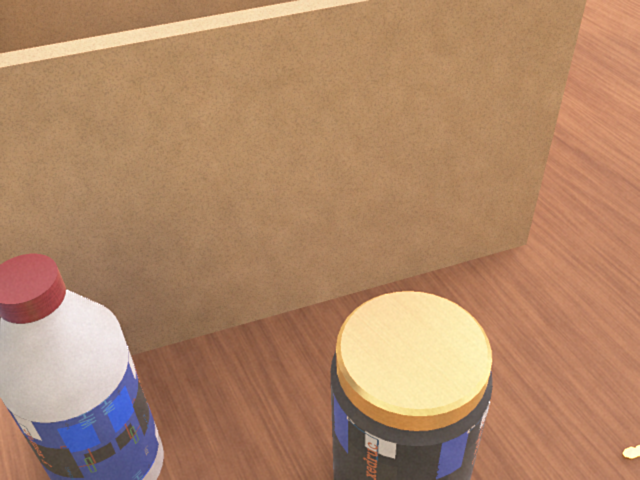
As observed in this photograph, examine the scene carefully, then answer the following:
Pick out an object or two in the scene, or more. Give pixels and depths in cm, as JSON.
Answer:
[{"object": "jar", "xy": [409, 390], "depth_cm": 28.2}]

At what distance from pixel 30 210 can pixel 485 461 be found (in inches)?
11.50

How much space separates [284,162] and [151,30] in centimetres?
10.7

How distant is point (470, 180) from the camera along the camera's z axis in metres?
0.465

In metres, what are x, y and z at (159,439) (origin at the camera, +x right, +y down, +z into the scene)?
(-0.095, 0.118, 0.407)

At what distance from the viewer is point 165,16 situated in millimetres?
576

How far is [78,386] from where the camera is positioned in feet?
1.028

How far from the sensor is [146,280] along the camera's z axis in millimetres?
427

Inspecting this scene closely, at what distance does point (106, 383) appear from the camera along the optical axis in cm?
32.6

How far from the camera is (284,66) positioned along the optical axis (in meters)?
0.361

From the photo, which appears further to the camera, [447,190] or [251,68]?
[447,190]

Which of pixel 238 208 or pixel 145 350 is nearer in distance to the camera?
pixel 238 208

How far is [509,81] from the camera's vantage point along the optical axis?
0.419 meters

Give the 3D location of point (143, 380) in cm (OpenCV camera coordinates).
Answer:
(-11.6, 9.2, 45.2)

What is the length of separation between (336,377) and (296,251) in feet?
0.515

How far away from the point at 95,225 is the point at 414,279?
234 mm

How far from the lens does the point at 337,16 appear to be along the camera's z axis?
0.352 meters

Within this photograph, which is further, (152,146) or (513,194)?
(513,194)
